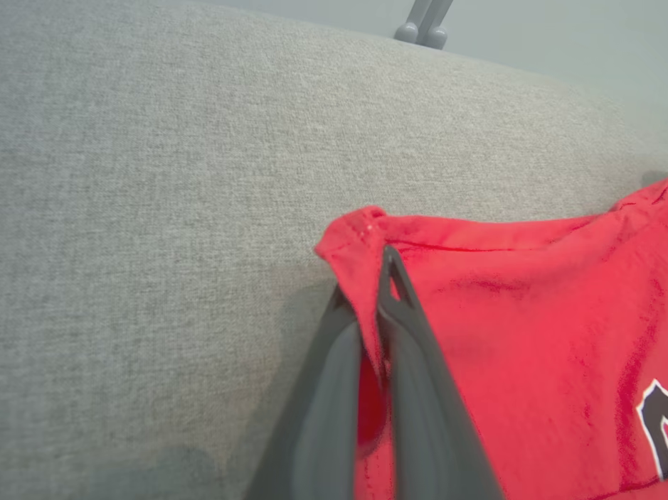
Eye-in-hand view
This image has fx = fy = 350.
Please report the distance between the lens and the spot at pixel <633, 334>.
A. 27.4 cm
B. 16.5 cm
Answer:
B
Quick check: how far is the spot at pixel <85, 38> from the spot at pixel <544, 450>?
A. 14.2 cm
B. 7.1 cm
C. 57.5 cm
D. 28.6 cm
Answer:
D
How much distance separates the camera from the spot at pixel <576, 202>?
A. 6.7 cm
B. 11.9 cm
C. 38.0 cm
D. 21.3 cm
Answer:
D
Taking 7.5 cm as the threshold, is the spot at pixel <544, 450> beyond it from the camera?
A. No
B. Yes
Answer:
B
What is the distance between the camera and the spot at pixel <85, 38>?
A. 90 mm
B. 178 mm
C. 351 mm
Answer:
B
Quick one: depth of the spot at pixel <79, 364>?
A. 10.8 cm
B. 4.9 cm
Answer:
A
